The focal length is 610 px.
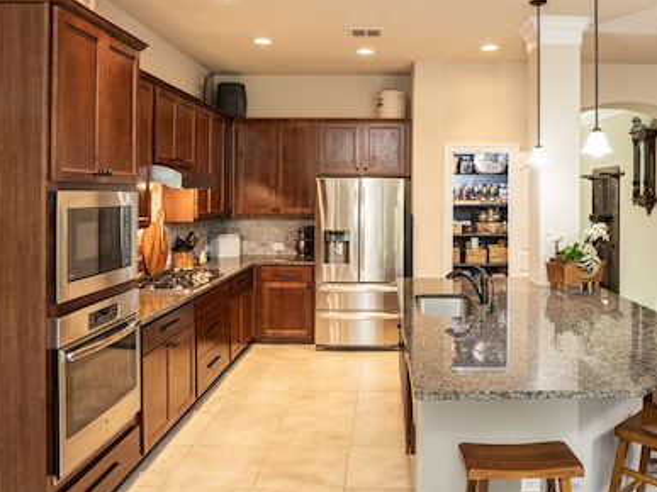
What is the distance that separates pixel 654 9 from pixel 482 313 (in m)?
2.50

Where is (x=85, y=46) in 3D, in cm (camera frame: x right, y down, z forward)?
(-100, -83, 258)

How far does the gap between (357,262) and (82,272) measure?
3.46 meters

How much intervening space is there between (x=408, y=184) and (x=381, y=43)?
151cm

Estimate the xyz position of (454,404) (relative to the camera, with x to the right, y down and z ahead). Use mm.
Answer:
(482, 603, 2320)

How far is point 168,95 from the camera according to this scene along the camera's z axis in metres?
4.55

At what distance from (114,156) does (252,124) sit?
11.4ft

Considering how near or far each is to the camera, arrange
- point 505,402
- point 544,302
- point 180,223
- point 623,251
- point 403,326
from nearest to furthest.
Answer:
point 505,402, point 403,326, point 544,302, point 180,223, point 623,251

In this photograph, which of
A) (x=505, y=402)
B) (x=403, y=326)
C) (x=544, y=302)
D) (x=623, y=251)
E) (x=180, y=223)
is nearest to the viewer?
(x=505, y=402)

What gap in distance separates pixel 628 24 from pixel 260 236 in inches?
159

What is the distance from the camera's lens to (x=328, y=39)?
4934 millimetres

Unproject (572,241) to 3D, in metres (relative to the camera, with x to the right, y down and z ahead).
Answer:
(1.79, -0.03, 4.36)

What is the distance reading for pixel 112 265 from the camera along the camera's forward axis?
9.28ft

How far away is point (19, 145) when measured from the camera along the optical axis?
235 cm

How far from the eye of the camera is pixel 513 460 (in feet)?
6.87

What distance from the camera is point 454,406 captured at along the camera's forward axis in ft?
7.61

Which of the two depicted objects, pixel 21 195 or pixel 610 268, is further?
pixel 610 268

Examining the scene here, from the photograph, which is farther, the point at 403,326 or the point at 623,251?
the point at 623,251

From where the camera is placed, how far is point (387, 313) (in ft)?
19.1

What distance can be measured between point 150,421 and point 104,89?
71.1 inches

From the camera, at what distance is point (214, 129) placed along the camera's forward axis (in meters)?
5.66

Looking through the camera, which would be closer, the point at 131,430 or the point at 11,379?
the point at 11,379

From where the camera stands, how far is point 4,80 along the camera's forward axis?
7.68 ft
